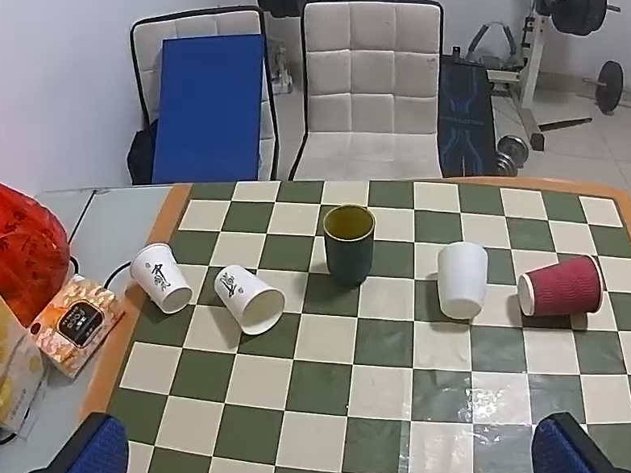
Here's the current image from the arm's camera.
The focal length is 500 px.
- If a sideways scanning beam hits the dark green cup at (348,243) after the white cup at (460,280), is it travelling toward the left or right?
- left
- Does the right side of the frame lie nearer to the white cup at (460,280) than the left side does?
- yes
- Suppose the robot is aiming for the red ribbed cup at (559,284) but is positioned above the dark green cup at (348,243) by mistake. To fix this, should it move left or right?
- right
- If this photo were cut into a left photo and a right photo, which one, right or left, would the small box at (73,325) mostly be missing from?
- right
